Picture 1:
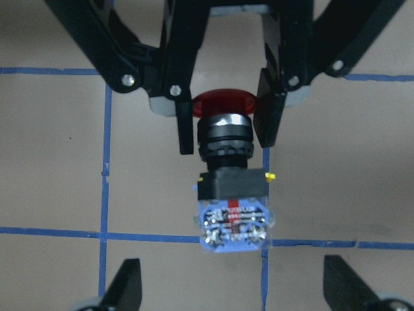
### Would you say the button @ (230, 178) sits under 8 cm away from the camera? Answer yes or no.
No

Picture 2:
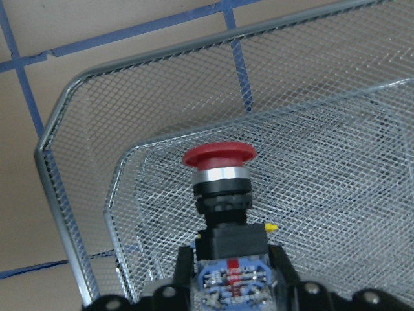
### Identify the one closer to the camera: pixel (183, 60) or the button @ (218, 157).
The button @ (218, 157)

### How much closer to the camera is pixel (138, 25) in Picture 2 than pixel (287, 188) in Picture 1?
11.8 cm

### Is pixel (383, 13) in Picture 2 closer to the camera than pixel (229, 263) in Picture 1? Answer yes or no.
Yes

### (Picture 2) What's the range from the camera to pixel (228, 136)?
32.6 cm

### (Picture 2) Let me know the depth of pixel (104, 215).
22.4 cm

